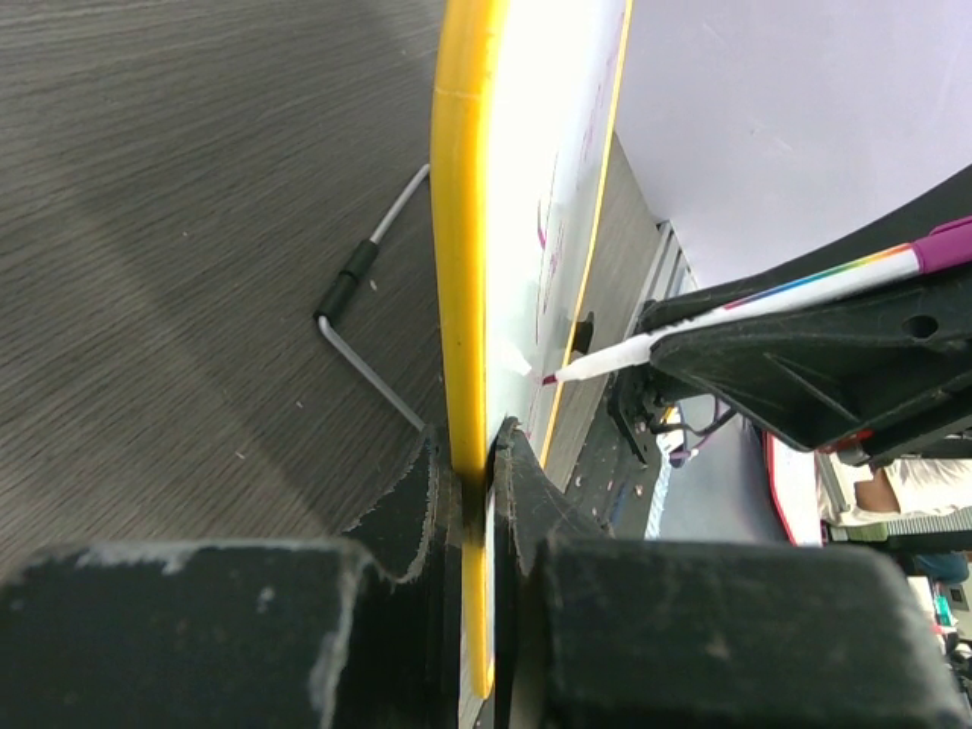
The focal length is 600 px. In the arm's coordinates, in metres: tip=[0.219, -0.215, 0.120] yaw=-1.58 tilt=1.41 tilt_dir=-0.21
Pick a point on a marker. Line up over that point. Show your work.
Marker: pixel (943, 249)
Going straight down, the gripper lands at: (235, 502)
Error right in the image ~ 0.091 m
Error up in the image ~ 0.060 m
Image right, in the arm's axes = (cos(yaw), sin(yaw)) = (cos(-1.58), sin(-1.58)) = (-0.009, -1.000)
Image up, in the arm's axes = (-sin(yaw), cos(yaw)) = (1.000, -0.009)
Move = error right * image right + error up * image up = 0.091 * (-0.009, -1.000) + 0.060 * (1.000, -0.009) = (0.059, -0.092) m
Goal = tip + move = (0.219, -0.215) + (0.059, -0.092) = (0.278, -0.307) m
Distance to move = sqrt(0.059**2 + (-0.092)**2) = 0.109 m
Lined up before the move (within 0.02 m)? 0.109 >= 0.02, so no
